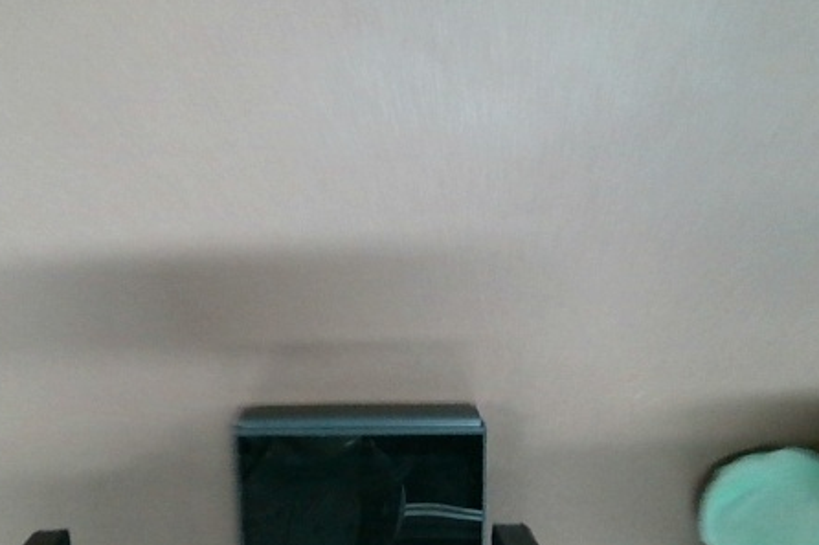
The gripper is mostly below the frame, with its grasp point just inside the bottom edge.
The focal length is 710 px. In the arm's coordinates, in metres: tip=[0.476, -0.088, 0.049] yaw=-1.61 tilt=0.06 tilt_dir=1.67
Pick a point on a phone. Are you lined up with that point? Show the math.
Phone: at (362, 544)
Where the gripper would land: (295, 485)
Gap right in the image ≈ 0.018 m
Gap up in the image ≈ -0.016 m
Image right, in the arm's axes = (cos(yaw), sin(yaw)) = (cos(-1.61), sin(-1.61)) = (-0.039, -0.999)
Image up, in the arm's axes = (-sin(yaw), cos(yaw)) = (0.999, -0.039)
Move = gap right × image right + gap up × image up = 0.018 × (-0.039, -0.999) + (-0.016) × (0.999, -0.039) = (-0.017, -0.017) m
New position = tip + move = (0.476, -0.088) + (-0.017, -0.017) = (0.459, -0.105) m
Distance to move = √((-0.017)² + (-0.017)²) = 0.024 m
Lined up (within 0.02 m)? 0.024 ≥ 0.02, so no
